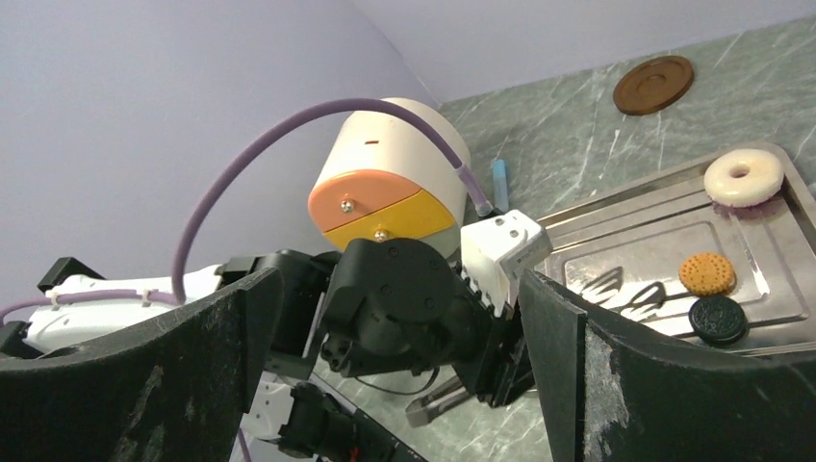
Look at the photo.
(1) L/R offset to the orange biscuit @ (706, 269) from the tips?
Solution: Right by 31.0 cm
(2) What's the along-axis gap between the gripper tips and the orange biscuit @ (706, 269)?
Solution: Around 16.6 cm
